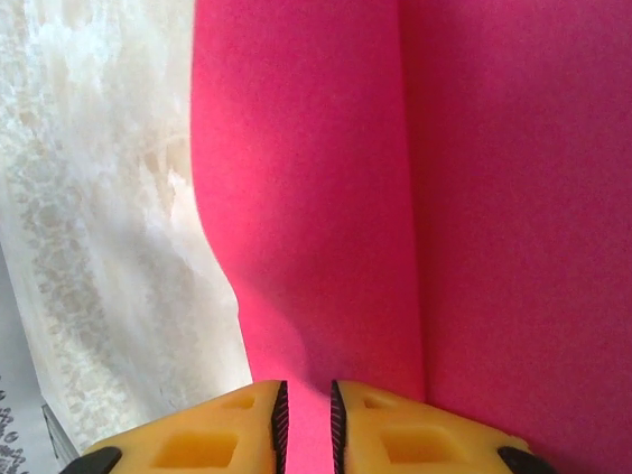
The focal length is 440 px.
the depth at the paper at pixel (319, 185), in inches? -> 3.4 in, roughly.
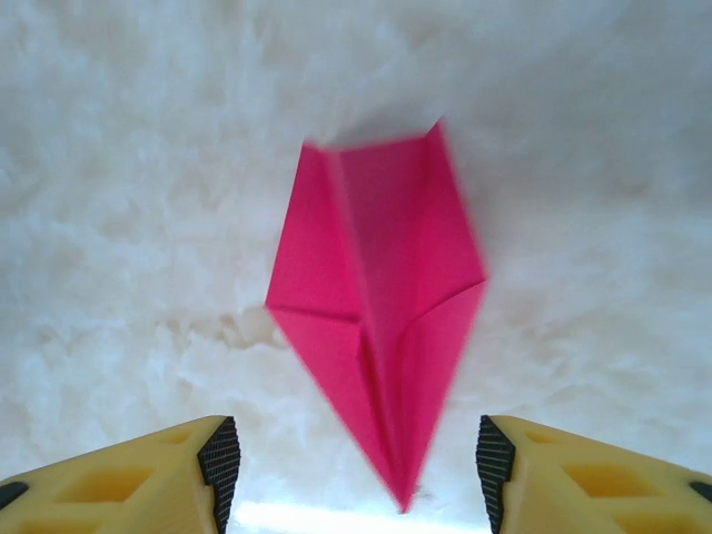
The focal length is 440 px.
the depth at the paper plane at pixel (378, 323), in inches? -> 8.8 in, roughly.
